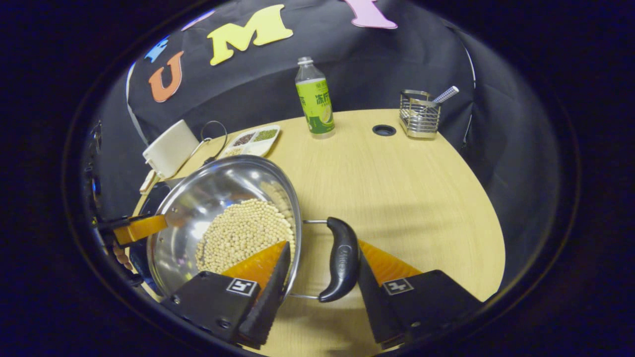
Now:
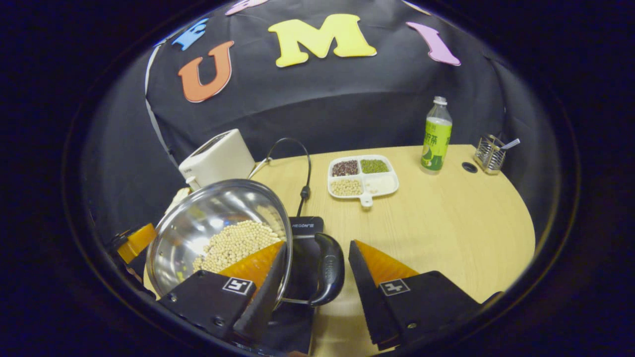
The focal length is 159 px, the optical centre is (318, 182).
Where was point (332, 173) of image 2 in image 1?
[232, 145]
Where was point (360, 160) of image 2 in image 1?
[260, 132]
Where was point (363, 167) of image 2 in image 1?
[257, 137]
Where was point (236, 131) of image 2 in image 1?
[181, 121]
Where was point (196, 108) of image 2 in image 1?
[162, 106]
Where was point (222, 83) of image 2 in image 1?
[176, 84]
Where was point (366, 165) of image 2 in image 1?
[261, 135]
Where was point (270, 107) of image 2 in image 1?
[209, 98]
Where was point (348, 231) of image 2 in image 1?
hidden
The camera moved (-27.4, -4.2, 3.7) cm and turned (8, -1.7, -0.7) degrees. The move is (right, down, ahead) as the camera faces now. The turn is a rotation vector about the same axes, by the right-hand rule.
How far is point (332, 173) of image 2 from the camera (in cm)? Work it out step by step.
Same point in image 1: (232, 145)
Lens distortion: too large to triangulate
Estimated depth ≈ 39.3 cm
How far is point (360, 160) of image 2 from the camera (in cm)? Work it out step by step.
Same point in image 1: (260, 132)
Lens distortion: too large to triangulate
Estimated depth ≈ 41.3 cm
